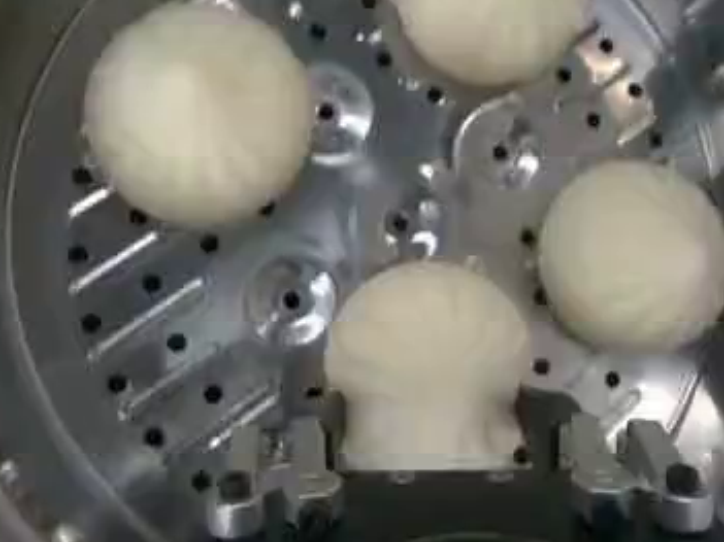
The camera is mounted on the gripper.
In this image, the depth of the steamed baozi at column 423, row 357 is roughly 20 centimeters.
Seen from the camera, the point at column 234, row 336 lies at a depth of 25 centimeters.
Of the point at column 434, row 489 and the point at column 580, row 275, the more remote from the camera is the point at column 580, row 275.
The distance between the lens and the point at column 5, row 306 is 23 centimeters.
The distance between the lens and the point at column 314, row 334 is 25 centimeters.
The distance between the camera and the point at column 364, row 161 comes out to 26 centimeters.
